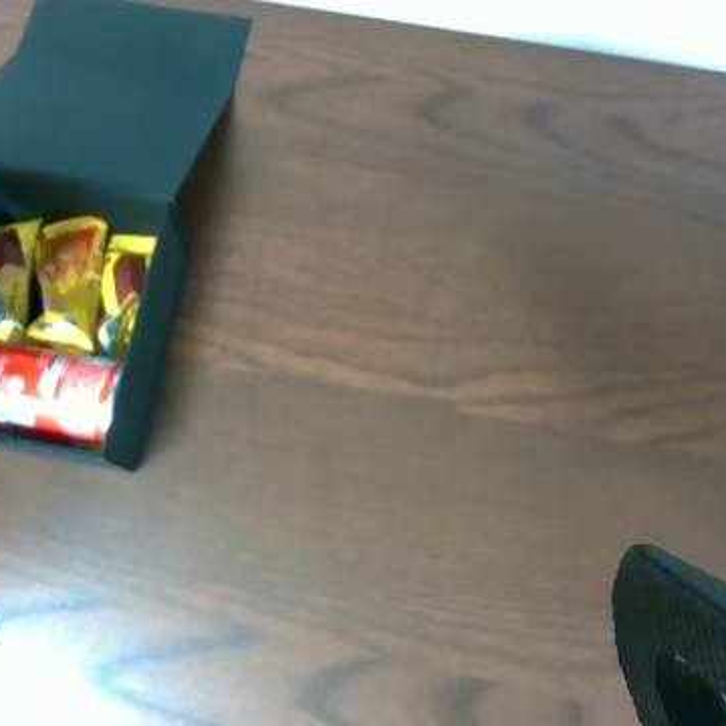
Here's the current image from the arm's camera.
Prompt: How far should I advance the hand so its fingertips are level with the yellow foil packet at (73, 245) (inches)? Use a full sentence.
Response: In the gripper's forward direction, the gap from the tips to the yellow foil packet at (73, 245) measures 15.9 in.

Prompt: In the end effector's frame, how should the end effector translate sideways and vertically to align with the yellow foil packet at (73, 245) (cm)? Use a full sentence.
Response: The alignment correction needed for the yellow foil packet at (73, 245) in gripper coordinates is 16.2 cm left and 5.3 cm down.

